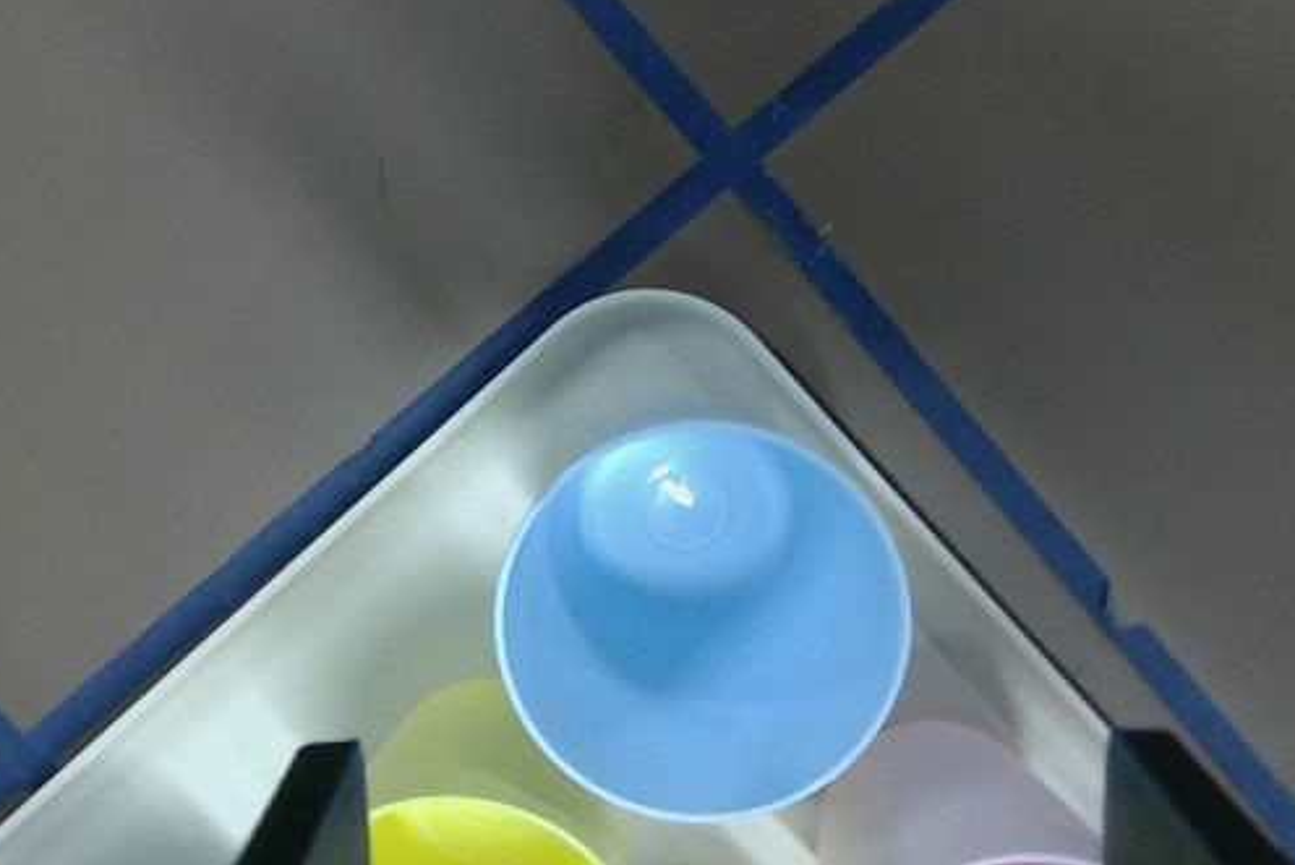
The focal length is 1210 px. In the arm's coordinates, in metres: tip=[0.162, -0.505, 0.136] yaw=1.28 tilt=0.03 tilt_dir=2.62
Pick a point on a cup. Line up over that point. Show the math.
Cup: pixel (706, 604)
Spot straight below the gripper: (685, 517)
Offset right in the image ≈ 0.004 m
Offset up in the image ≈ -0.022 m
Image right, in the arm's axes = (cos(yaw), sin(yaw)) = (cos(1.28), sin(1.28)) = (0.287, 0.958)
Image up, in the arm's axes = (-sin(yaw), cos(yaw)) = (-0.958, 0.287)
Move = offset right · image right + offset up · image up = 0.004 · (0.287, 0.958) + (-0.022) · (-0.958, 0.287) = (0.022, -0.002) m
New position = tip + move = (0.162, -0.505) + (0.022, -0.002) = (0.184, -0.507) m
Length of the move = √(0.022² + (-0.002)²) = 0.022 m
Lined up to begin with (within 0.02 m)? 0.022 ≥ 0.02, so no
